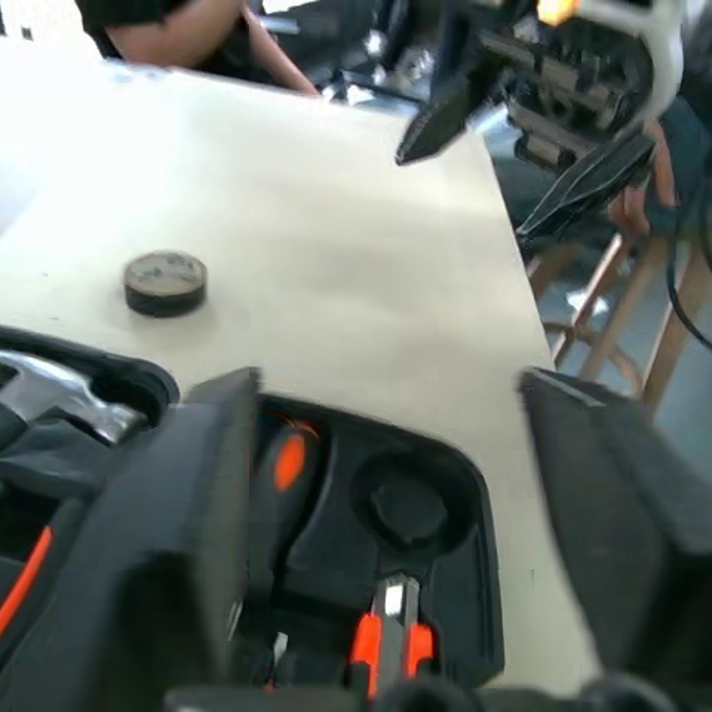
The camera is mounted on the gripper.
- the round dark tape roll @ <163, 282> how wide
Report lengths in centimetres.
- Around 4.6cm
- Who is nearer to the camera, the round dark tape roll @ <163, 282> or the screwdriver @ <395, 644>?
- The screwdriver
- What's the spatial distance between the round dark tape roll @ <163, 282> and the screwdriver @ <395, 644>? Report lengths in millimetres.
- Around 236mm
